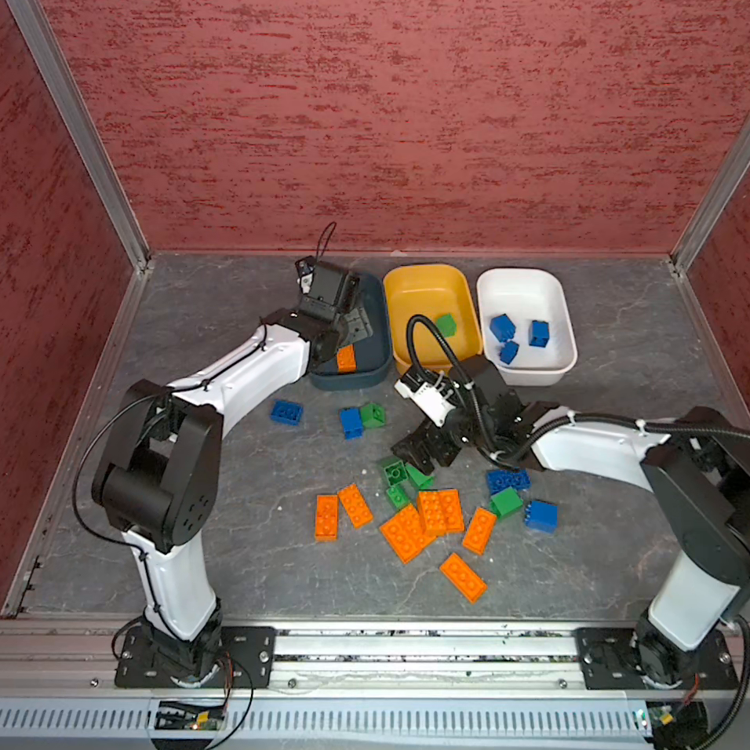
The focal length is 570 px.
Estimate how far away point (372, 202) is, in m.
1.158
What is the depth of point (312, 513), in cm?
87.6
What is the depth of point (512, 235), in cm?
123.0
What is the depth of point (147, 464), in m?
0.512
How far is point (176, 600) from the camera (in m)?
0.593
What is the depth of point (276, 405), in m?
0.987
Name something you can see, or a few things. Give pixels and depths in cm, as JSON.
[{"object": "orange lego", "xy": [325, 523], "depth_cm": 86.5}, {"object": "orange lego large", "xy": [406, 533], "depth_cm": 86.3}, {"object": "orange lego right tilted", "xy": [479, 530], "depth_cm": 86.6}, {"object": "orange lego", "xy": [467, 582], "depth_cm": 81.8}]
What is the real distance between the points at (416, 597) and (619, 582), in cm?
29.8
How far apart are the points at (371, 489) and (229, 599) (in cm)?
25.6
